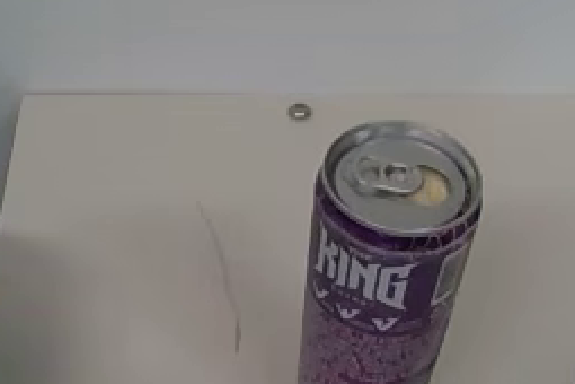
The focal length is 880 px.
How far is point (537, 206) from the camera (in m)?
0.504
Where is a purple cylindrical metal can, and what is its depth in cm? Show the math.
Pixel: (400, 186)
Opposite edges: (307, 271), (450, 313)
Size in pixels = √((450 - 307)² + (313 - 271)²) = 149 px
True size ≈ 5.4 cm
Depth = focal length × true size / size in pixels = 880 × 5.4 / 149 = 31.9 cm
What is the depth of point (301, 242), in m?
0.475
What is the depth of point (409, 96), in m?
0.554
